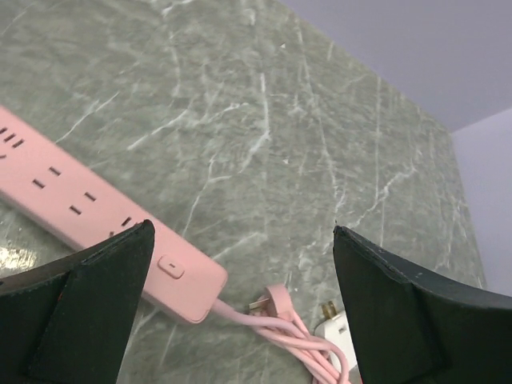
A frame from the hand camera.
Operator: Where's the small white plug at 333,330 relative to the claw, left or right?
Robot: right
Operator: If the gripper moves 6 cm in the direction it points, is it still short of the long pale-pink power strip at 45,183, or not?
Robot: nope
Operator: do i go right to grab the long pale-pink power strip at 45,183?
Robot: nope
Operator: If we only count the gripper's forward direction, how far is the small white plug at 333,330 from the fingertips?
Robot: around 24 mm
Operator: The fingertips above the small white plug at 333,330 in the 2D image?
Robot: yep
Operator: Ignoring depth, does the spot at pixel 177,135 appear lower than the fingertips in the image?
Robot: nope
